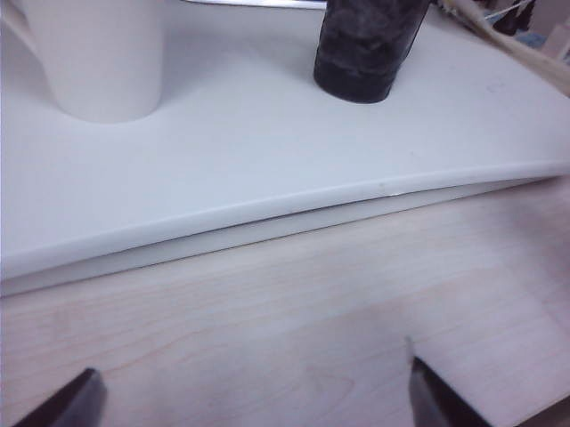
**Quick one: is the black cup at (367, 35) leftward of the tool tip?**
no

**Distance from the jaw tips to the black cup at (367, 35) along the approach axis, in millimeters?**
The black cup at (367, 35) is 274 millimeters ahead.

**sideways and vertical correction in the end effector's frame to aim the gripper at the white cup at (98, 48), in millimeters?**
It's 101 millimeters to the left and 50 millimeters up in the gripper's frame.

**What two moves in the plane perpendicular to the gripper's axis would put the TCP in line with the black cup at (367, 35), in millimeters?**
To line the gripper up with the black cup at (367, 35) in its own frame, it should move 64 millimeters to the right and 49 millimeters up.

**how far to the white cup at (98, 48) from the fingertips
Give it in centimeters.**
Approximately 21 centimeters.

